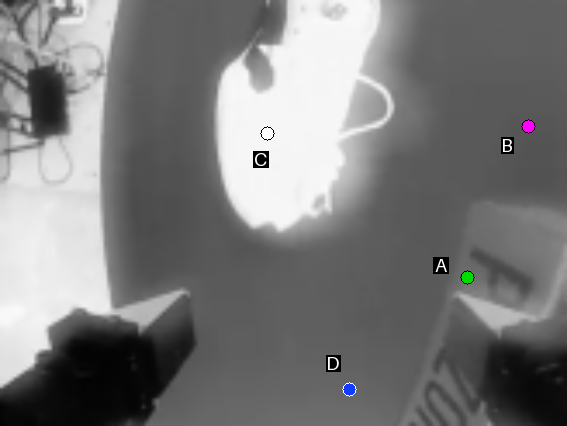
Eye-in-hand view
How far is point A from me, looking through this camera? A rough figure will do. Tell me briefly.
Estimated at 38 centimetres.
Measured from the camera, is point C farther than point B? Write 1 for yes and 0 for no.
0
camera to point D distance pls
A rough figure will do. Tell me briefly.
The depth is 44 centimetres.
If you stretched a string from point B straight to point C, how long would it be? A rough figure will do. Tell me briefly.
Straight line: 36 centimetres.
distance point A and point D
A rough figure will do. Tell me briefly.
The distance is about 22 centimetres.
